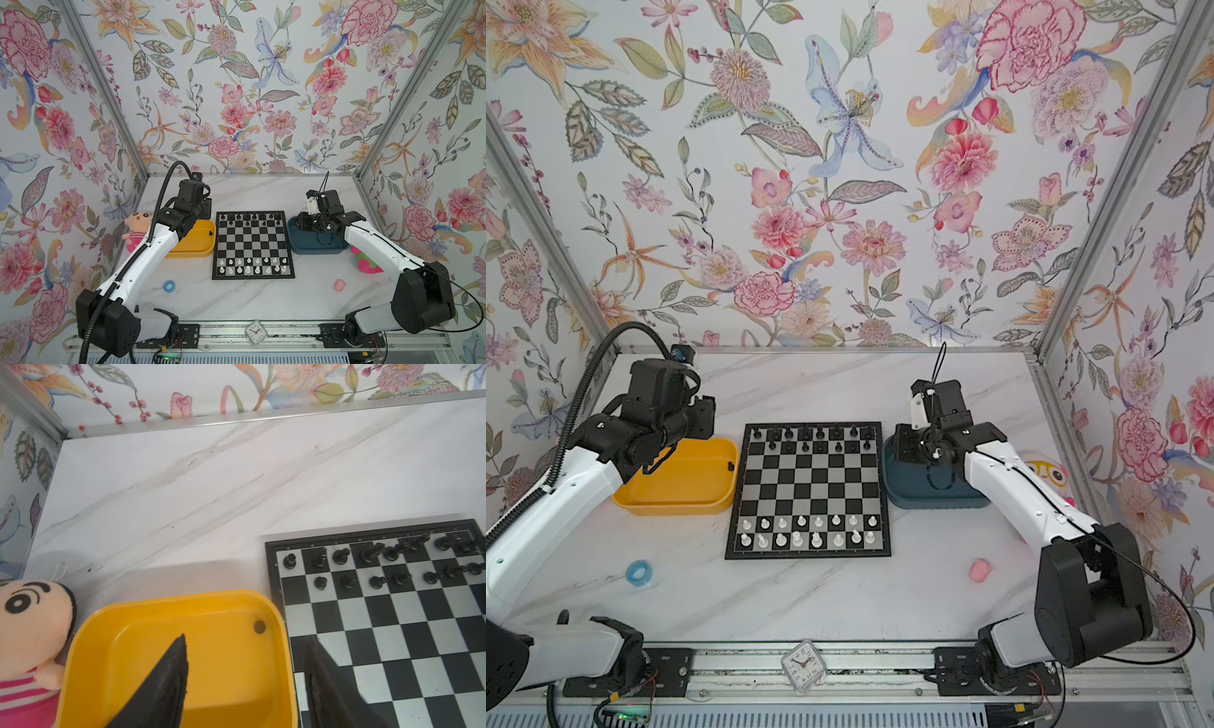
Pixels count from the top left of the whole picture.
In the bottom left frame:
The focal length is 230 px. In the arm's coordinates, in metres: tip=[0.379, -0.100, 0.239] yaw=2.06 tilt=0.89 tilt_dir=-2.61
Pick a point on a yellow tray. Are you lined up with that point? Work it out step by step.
Yellow tray: at (95, 639)
Where the gripper would land, going straight down: (252, 638)
Error right in the picture ≈ -0.195 m
Error up in the picture ≈ 0.001 m
Picture right, in the arm's axes = (cos(yaw), sin(yaw)) = (cos(2.06), sin(2.06)) = (-0.470, 0.883)
Picture up, in the arm's axes = (-sin(yaw), cos(yaw)) = (-0.883, -0.470)
Move = error right × picture right + error up × picture up = -0.195 × (-0.470, 0.883) + 0.001 × (-0.883, -0.470) = (0.091, -0.173) m
Target = tip + move = (0.379, -0.100) + (0.091, -0.173) = (0.470, -0.273) m
Distance to move = √(0.091² + (-0.173)²) = 0.195 m
Lined up (within 0.02 m)? 0.195 ≥ 0.02, so no
